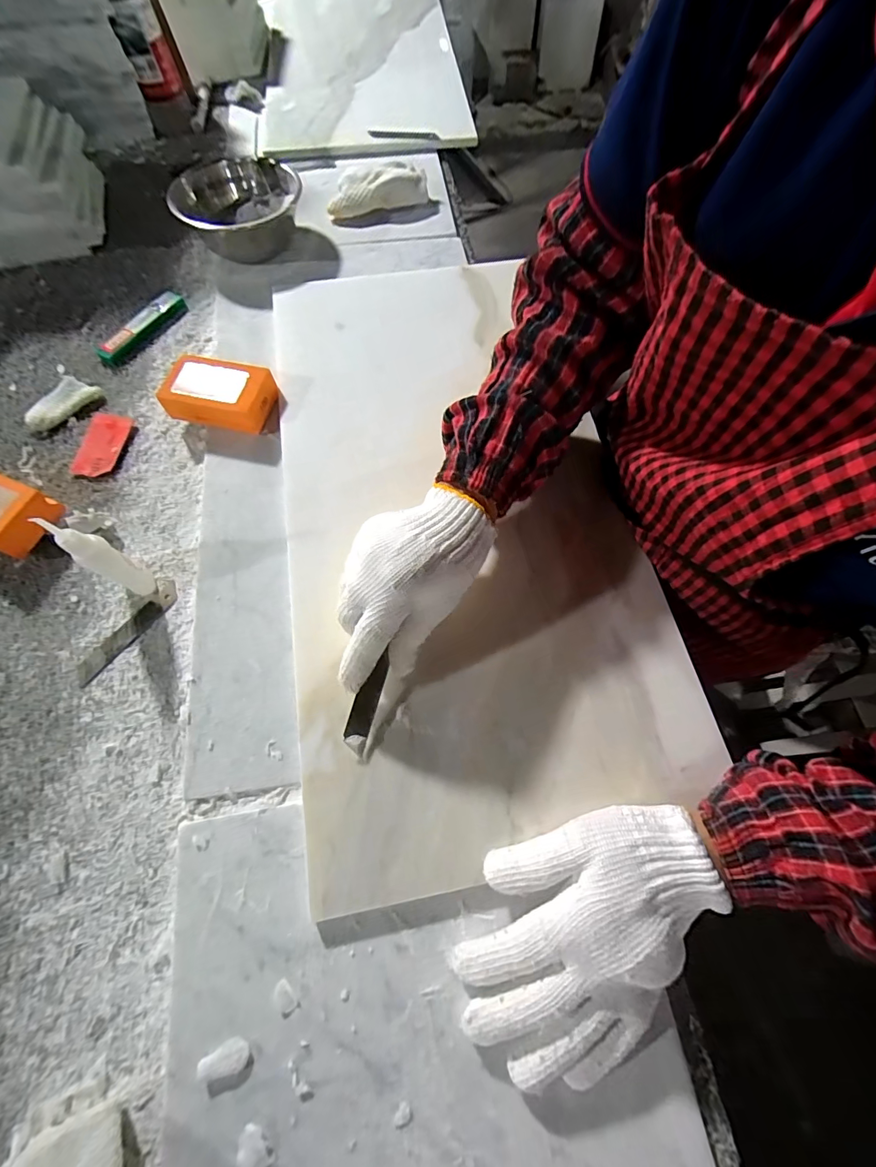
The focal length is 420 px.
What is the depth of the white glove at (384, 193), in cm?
54.1
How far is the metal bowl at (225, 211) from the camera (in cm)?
51.1
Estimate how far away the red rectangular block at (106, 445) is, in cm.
42.1
